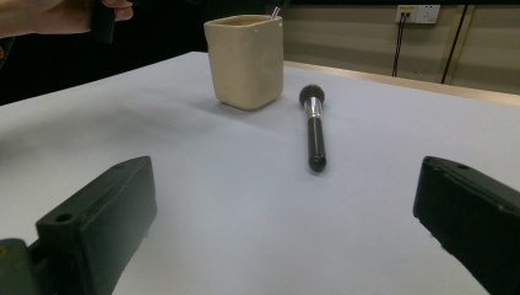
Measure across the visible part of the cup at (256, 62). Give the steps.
Real span ≈ 9.6 cm
Endpoints: (210, 62), (282, 62)
Apparent span = 282 − 210 = 72 px
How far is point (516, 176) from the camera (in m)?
0.219
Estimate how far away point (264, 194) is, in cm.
22.4
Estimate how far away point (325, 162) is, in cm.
24.0
